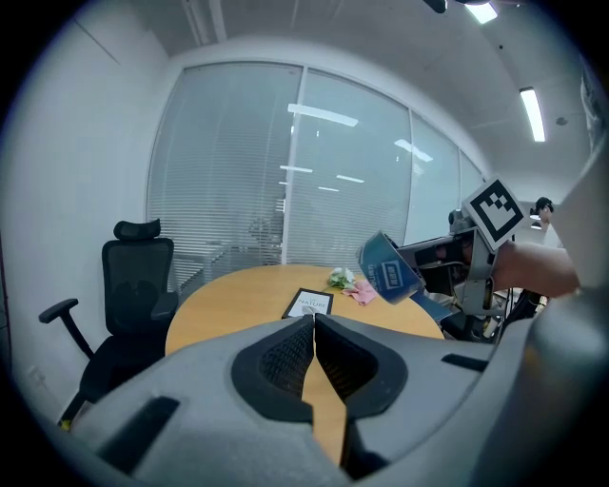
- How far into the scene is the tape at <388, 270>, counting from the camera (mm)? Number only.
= 142
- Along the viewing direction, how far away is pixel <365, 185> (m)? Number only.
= 1.002
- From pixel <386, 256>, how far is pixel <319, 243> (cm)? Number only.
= 87.3
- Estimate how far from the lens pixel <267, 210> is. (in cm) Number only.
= 91.3
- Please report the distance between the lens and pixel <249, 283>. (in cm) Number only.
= 63.9
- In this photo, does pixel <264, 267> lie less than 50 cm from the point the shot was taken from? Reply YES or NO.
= NO
